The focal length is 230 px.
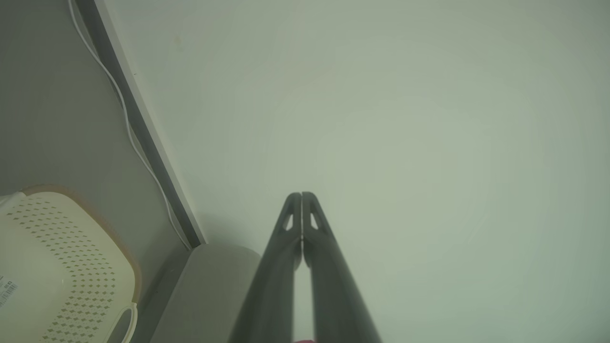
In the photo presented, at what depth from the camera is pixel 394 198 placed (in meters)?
0.760

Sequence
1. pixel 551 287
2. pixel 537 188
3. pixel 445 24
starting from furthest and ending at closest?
1. pixel 551 287
2. pixel 537 188
3. pixel 445 24

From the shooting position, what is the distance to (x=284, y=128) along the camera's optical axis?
64.9 cm

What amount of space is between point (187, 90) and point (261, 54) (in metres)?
0.224

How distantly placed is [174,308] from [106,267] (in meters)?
0.218

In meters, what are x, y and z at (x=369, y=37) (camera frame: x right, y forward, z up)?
(0.142, 0.517, 0.325)

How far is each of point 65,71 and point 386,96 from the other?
0.735 m

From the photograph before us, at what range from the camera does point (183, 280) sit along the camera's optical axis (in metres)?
0.646

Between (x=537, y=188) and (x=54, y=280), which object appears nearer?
(x=54, y=280)

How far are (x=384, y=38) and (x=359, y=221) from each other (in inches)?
21.91

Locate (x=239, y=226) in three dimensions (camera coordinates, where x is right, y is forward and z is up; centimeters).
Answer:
(-25.3, 87.5, -17.4)

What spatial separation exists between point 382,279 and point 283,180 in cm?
63.4

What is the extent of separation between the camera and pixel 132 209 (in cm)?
64.2

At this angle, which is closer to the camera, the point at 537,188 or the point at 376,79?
the point at 376,79

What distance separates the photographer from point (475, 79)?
0.549 m

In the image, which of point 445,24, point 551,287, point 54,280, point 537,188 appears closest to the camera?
point 54,280

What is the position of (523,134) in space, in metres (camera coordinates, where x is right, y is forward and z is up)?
(0.594, 0.613, 0.127)

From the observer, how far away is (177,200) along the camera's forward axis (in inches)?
31.79

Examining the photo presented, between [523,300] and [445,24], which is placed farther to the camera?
[523,300]

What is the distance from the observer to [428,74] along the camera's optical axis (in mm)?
550

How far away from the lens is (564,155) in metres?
0.626

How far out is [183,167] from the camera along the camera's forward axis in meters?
0.741

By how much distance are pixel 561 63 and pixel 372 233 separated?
2.251 ft
